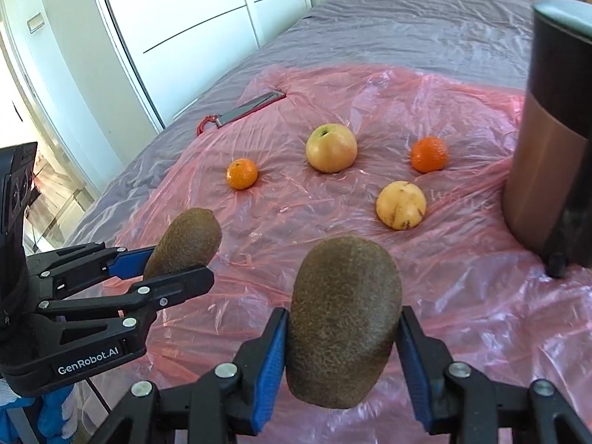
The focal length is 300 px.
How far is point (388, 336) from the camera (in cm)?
10.3
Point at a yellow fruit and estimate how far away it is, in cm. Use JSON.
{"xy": [401, 205], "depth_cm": 29.3}
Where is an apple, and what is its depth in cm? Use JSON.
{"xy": [331, 148], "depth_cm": 35.5}
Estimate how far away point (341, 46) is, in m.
0.732
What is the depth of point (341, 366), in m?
0.095
